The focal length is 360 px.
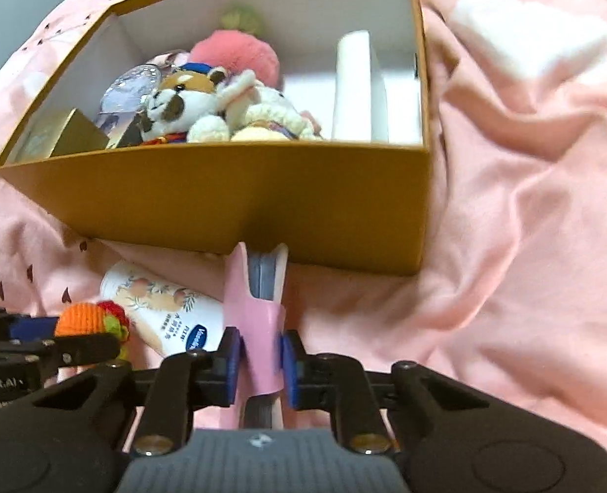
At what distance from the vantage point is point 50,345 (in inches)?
5.98

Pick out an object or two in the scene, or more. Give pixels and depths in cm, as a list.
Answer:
- pink fluffy ball (236, 57): 27.0 cm
- white tube (355, 82): 21.8 cm
- pink card sleeve (256, 313): 14.1 cm
- red panda plush (180, 104): 22.9 cm

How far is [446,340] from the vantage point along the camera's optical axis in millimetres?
184

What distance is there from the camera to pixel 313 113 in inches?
11.48

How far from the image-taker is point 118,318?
20.7cm

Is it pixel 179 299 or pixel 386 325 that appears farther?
pixel 179 299

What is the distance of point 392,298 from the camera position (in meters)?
0.208

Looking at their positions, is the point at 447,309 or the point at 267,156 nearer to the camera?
the point at 267,156

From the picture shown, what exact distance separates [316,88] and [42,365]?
0.957 feet

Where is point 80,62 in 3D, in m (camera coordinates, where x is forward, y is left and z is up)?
(0.269, 0.204, 0.176)

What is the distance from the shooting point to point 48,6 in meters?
1.184

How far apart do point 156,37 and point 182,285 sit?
0.264m

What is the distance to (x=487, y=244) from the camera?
0.605 ft

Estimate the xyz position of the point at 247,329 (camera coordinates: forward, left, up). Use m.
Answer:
(0.141, 0.021, -0.032)

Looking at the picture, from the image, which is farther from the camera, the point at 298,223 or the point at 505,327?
the point at 298,223

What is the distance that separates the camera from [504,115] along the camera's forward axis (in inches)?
7.22

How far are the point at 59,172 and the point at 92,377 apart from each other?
0.166 metres

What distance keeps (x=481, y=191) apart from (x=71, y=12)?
0.903 metres
